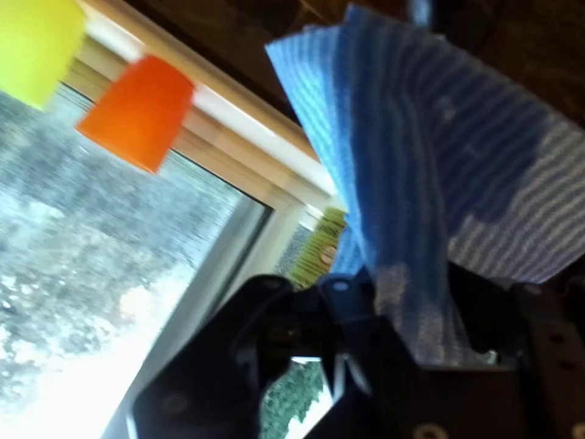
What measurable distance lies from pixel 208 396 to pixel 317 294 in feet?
0.169

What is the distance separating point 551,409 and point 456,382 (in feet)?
0.062

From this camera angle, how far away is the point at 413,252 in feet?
0.431

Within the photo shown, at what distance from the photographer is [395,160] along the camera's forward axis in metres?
0.136

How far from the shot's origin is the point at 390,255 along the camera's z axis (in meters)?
0.131

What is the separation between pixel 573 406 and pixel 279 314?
2.75 inches

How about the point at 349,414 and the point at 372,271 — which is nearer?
the point at 349,414

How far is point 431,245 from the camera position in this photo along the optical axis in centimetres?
13.2

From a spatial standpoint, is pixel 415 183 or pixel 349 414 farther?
pixel 415 183

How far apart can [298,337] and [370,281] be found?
30 millimetres

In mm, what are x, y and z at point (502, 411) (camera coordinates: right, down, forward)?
(40, 36, 82)

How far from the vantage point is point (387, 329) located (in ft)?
0.323

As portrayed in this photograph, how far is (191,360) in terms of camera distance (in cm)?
9.6

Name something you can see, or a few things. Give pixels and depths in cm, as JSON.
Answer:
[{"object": "cloth", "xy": [403, 171], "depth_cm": 13.6}]

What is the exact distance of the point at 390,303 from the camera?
0.127 m

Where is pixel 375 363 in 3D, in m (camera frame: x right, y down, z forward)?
(0.016, 0.028, 0.086)

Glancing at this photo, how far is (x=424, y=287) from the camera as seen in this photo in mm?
129
